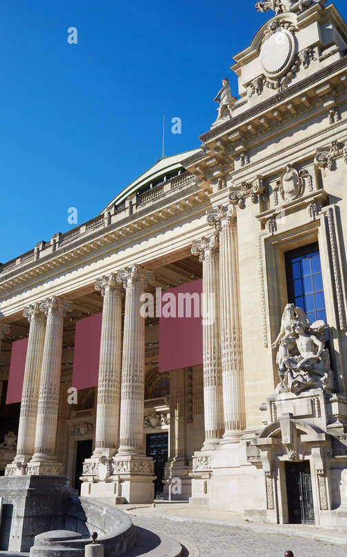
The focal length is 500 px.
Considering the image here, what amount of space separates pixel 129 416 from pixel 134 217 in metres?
11.7

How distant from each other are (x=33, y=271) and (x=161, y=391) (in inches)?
492

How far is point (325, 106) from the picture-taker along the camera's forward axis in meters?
21.2

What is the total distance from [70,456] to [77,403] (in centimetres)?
451

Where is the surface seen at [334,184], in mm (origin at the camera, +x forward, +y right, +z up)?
(20320, 6324, 3612)

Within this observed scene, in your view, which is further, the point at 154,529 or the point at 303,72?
the point at 303,72

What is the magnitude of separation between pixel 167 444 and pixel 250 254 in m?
16.4

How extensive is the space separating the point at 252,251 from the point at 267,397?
22.2 feet

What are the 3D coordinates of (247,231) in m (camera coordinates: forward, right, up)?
(22.81, 3.29, 2.05)

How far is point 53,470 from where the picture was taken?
2972 centimetres

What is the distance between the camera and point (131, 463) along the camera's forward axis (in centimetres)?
2464

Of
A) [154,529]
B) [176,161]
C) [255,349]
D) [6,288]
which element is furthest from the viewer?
[176,161]

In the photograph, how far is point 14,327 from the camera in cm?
4181

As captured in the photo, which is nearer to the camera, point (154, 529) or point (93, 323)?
point (154, 529)

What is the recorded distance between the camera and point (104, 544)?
10669 millimetres

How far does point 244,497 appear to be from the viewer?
18.0 meters

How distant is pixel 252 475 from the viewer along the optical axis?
17.8 m

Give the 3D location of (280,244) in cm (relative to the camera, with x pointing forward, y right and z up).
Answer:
(2195, 457, 142)

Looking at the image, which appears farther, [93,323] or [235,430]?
[93,323]

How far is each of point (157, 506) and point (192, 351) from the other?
25.0ft

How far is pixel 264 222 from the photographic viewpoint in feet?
73.0

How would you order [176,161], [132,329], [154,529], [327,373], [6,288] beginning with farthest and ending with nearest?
[176,161] → [6,288] → [132,329] → [327,373] → [154,529]

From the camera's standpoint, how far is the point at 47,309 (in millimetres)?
34805
